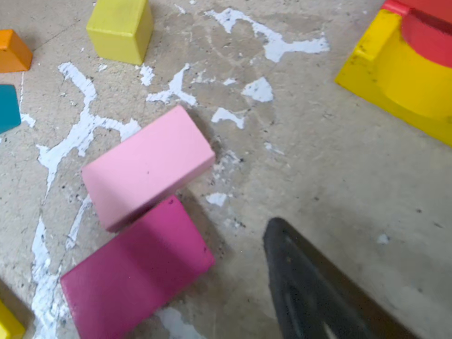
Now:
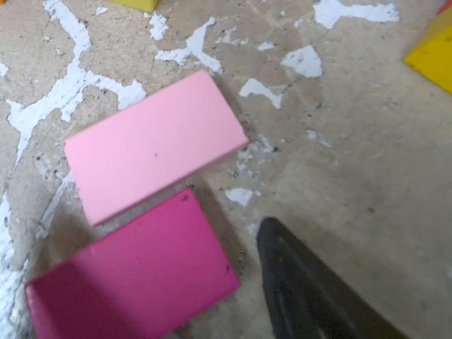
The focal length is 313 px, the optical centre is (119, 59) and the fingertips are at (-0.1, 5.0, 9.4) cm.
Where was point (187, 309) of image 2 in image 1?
[179, 287]
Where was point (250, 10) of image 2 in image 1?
[216, 54]
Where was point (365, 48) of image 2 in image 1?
[305, 74]
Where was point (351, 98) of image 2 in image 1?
[296, 114]
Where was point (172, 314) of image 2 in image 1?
[168, 291]
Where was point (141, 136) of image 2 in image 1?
[136, 159]
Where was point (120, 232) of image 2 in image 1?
[125, 233]
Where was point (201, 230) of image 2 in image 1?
[185, 226]
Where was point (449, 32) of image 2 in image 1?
[351, 58]
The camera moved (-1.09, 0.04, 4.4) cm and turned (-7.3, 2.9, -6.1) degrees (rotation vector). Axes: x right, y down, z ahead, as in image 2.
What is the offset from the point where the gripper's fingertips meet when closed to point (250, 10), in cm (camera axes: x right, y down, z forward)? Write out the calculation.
Same point in image 1: (216, 54)
Lens distortion: small
Without the rotation = (216, 54) rotated by (7.3, -2.9, 6.1) degrees = (202, 24)
Disparity in x = 202 - 250 = -48 px
Pixels from centre = 202 - 119 = 83 px
Depth = (focal length * move right - pixels from centre * move ahead) / disparity = (313 * (-1.09) - 83 * 4.4) / (-48) = (-341.17 - 365.2) / (-48) = -706.37 / (-48) = 14.7 cm
Right of the camera = (x - centre x) * depth / focal length = (250 - 119) * 14.7 / 313 = 6.2 cm
Down from the camera = (y - centre y) * depth / focal length = (10 - 59) * 14.7 / 313 = -2.3 cm
From the fingertips = (right, down, depth) - fingertips = (6.2, -2.3, 14.7) - (-0.1, 5.0, 9.4) = (6.3, -7.3, 5.3) cm
If I closed now, would that point be between the fingertips? no
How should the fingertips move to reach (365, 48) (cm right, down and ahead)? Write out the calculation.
Same point in image 1: (305, 74)
Lens distortion: small
Without the rotation = (305, 74) rotated by (7.3, -2.9, 6.1) degrees = (283, 53)
Disparity in x = 283 - 365 = -82 px
Pixels from centre = 283 - 119 = 164 px
Depth = (focal length * move right - pixels from centre * move ahead) / disparity = (313 * (-1.09) - 164 * 4.4) / (-82) = (-341.17 - 721.6) / (-82) = -1062.77 / (-82) = 13.0 cm
Right of the camera = (x - centre x) * depth / focal length = (365 - 119) * 13.0 / 313 = 10.2 cm
Down from the camera = (y - centre y) * depth / focal length = (48 - 59) * 13.0 / 313 = -0.5 cm
From the fingertips = (right, down, depth) - fingertips = (10.2, -0.5, 13.0) - (-0.1, 5.0, 9.4) = (10.3, -5.5, 3.6) cm
If I closed now, would that point be between the fingertips? no
